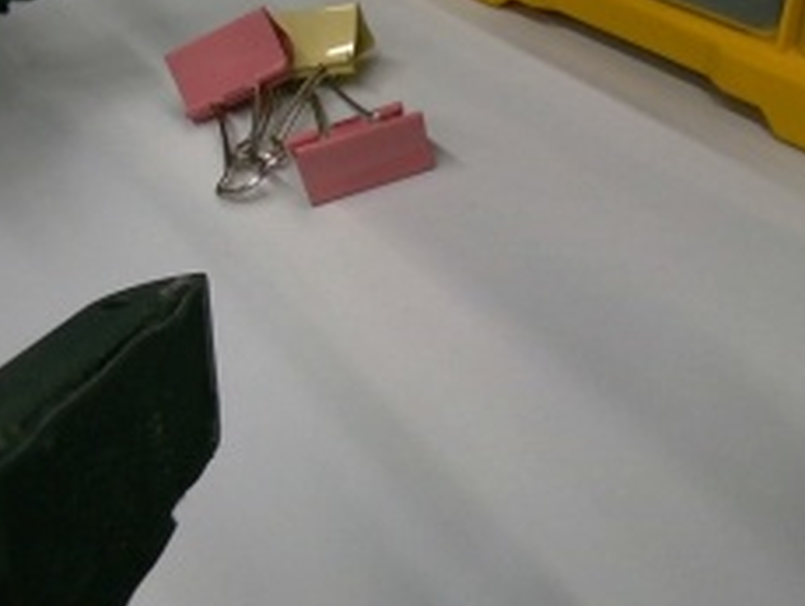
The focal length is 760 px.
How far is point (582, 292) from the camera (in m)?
0.210
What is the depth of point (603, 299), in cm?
20.7
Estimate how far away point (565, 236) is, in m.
0.227
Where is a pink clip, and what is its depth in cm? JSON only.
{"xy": [369, 148], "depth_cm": 24.0}
